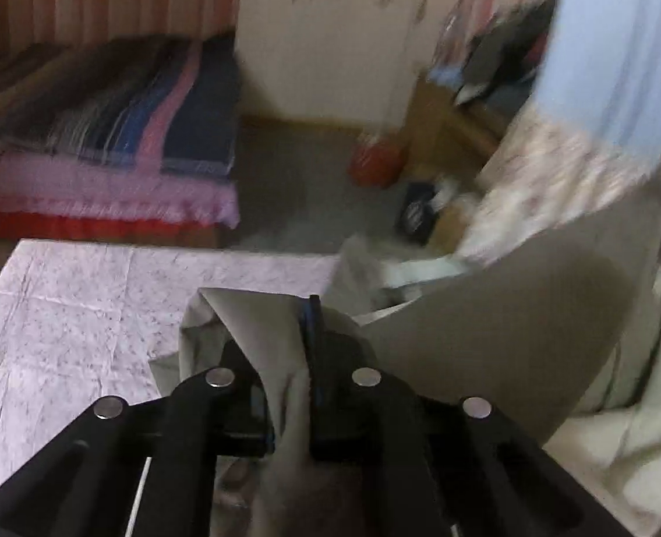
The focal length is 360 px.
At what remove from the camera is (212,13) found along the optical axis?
216.1 cm

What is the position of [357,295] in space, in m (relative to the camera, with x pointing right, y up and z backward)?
(0.029, -0.028, -0.381)

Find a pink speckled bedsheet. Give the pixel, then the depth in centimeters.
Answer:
(70,313), 30.6 centimeters

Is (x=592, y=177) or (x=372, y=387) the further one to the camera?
(x=592, y=177)

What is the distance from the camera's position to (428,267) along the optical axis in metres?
0.445

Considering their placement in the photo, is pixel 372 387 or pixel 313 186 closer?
pixel 372 387

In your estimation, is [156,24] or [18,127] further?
[156,24]

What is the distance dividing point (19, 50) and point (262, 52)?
81.38 inches

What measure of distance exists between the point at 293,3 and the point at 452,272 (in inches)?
86.46

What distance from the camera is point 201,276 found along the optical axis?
15.49 inches

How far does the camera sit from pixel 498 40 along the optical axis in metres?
1.249

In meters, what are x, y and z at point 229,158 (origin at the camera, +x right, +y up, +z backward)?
(-0.317, 0.345, -1.061)

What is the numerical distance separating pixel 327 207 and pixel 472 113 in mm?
863

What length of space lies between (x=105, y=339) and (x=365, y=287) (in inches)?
10.86

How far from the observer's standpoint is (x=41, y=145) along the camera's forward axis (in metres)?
0.846

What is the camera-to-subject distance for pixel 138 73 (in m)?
1.387

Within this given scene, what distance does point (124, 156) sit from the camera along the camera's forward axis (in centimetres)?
94.6

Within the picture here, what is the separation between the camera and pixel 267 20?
187.5cm
